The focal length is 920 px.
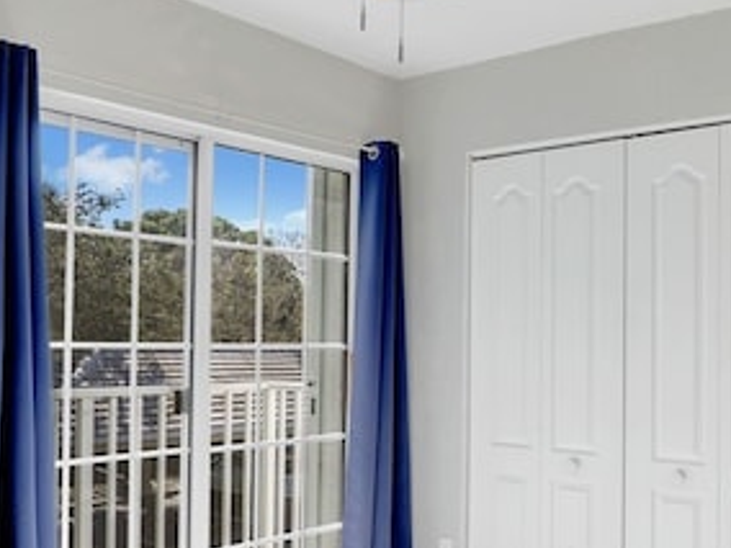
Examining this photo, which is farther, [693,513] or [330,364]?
[330,364]

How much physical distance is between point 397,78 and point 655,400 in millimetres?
1964

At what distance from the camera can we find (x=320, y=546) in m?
4.10

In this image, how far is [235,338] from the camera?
3799 mm

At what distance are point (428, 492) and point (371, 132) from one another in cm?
167

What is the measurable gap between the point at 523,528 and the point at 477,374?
70 cm

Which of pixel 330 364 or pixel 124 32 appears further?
pixel 330 364

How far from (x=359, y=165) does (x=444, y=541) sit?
68.7 inches

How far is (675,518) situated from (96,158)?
98.0 inches

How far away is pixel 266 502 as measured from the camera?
389 cm

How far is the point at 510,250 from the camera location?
3.98m

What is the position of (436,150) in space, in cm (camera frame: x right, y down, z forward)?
(34, -57, 429)

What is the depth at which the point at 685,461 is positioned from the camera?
11.0ft

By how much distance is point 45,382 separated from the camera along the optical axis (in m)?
2.99

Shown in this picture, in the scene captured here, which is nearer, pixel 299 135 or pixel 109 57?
pixel 109 57

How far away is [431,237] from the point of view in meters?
4.27

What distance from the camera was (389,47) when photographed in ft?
13.2

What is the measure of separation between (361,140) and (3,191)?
1.71m

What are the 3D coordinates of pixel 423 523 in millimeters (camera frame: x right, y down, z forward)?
(276, 1160, 4238)

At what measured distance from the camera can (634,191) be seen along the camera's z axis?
3566mm

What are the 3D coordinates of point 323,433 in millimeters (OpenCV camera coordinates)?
(-176, 715, 4161)
